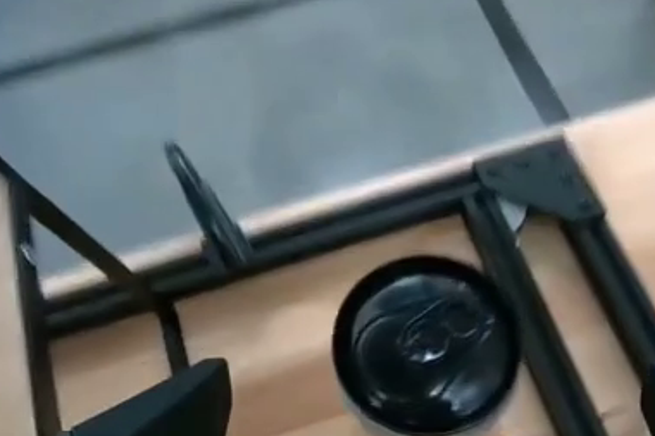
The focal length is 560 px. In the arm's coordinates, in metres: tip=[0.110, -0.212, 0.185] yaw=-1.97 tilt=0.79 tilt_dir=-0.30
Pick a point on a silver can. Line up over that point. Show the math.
Silver can: at (426, 347)
Spot straight below the gripper: (452, 426)
Error right in the image ≈ -0.007 m
Error up in the image ≈ 0.023 m
Image right, in the arm's axes = (cos(yaw), sin(yaw)) = (cos(-1.97), sin(-1.97)) = (-0.389, -0.921)
Image up, in the arm's axes = (-sin(yaw), cos(yaw)) = (0.921, -0.389)
Move = error right * image right + error up * image up = -0.007 * (-0.389, -0.921) + 0.023 * (0.921, -0.389) = (0.024, -0.002) m
New position = tip + move = (0.110, -0.212) + (0.024, -0.002) = (0.134, -0.214) m
Distance to move = sqrt(0.024^2 + (-0.002)^2) = 0.024 m
Lined up to begin with (within 0.02 m)? 0.024 >= 0.02, so no
